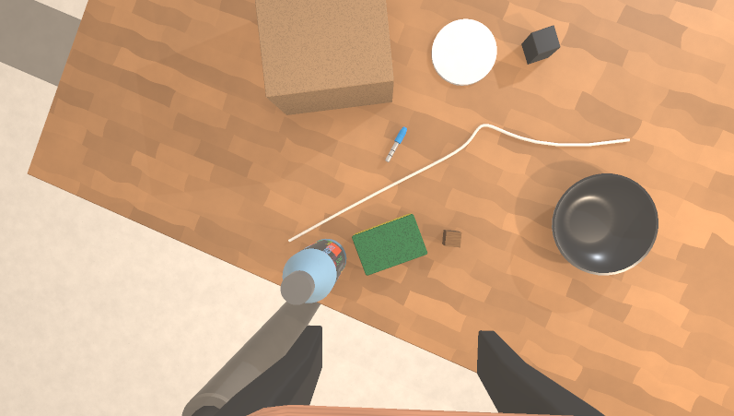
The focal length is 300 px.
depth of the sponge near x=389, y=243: 40 cm.
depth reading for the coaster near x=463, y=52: 41 cm.
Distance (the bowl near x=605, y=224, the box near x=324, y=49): 43 cm.
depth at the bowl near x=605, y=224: 41 cm.
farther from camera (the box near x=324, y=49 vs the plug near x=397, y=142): The plug.
